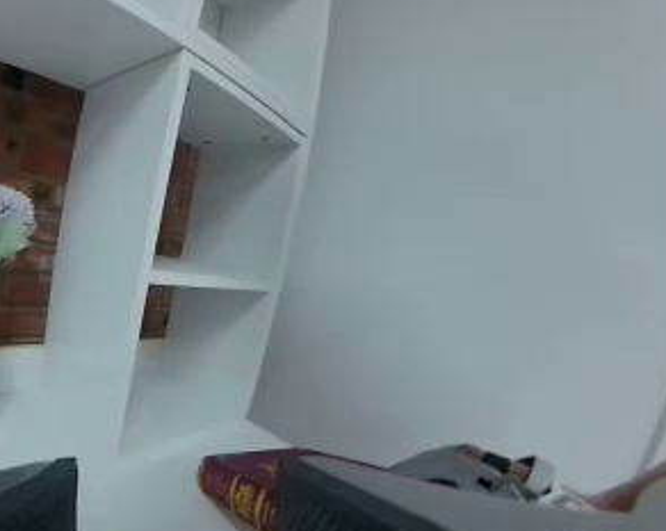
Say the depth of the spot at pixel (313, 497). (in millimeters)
Around 77 mm.
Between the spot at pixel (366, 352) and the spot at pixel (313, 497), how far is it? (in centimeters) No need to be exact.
It comes to 82 cm.
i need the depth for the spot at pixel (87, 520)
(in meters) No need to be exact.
I'd estimate 0.23 m.
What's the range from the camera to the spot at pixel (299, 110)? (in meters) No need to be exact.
Looks like 0.57 m.
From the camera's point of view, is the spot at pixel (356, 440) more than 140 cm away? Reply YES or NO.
NO
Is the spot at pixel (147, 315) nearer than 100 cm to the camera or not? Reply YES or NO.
YES
